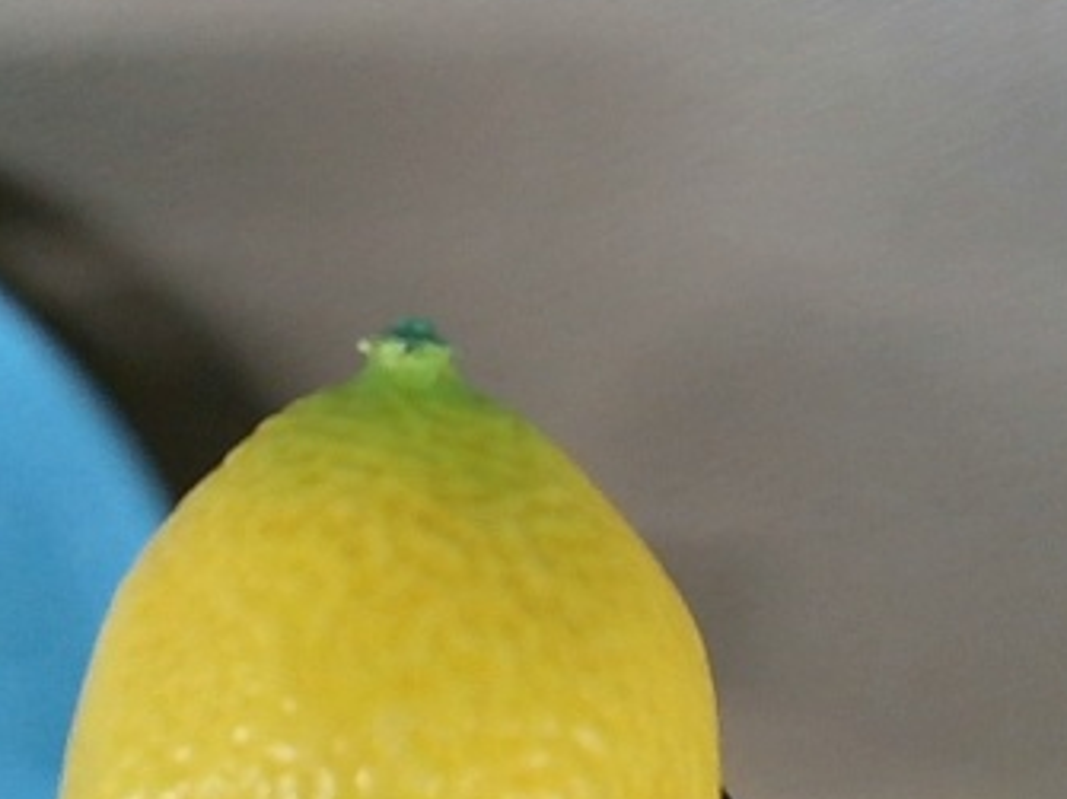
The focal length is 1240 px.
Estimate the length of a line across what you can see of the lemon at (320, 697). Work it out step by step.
True span ~ 5.7 cm
Edge pixels: (81, 697), (711, 697)
Span in pixels = 711 - 81 = 630 px
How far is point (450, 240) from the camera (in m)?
0.203
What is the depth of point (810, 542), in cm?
21.3
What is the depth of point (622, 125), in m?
0.197
